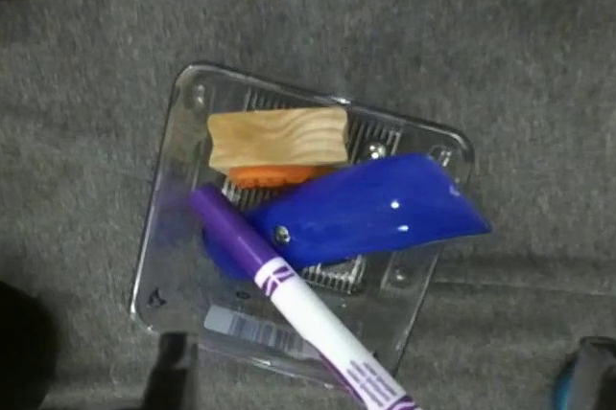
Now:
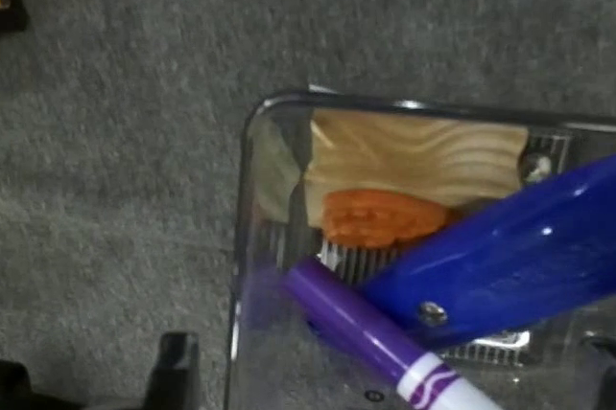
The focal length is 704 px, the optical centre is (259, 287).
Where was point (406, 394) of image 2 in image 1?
[260, 282]
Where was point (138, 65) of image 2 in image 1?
[103, 36]
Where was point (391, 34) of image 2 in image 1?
[285, 40]
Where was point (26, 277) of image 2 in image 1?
out of view
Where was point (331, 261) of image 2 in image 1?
[229, 195]
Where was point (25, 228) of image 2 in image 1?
[0, 147]
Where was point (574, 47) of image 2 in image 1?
[405, 68]
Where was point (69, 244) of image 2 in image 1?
[33, 164]
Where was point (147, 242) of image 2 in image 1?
[93, 170]
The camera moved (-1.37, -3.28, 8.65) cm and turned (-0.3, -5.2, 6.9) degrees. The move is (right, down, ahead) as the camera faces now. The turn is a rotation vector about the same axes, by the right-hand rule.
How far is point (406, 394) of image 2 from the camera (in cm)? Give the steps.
Same point in image 1: (260, 282)
Lens distortion: small
Without the rotation = (260, 282) rotated by (0.3, 5.2, -6.9) degrees = (323, 274)
Shift in y = 274 − 394 = -120 px
Pixels from centre = 274 − 287 = -13 px
Depth = (focal length × move down − pixels from centre × move ahead) / shift = (704 × (-3.28) − (-13) × 8.65) / (-120) = (-2309.12 − (-112.45)) / (-120) = -2196.67 / (-120) = 18.3 cm
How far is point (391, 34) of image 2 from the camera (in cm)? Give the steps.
Same point in image 1: (285, 40)
Lens distortion: small
Without the rotation = (285, 40) rotated by (0.3, 5.2, -6.9) degrees = (319, 29)
Shift in x = 319 − 391 = -72 px
Pixels from centre = 319 − 259 = 60 px
Depth = (focal length × move right − pixels from centre × move ahead) / shift = (704 × (-1.37) − 60 × 8.65) / (-72) = (-964.48 − 519) / (-72) = -1483.48 / (-72) = 20.6 cm
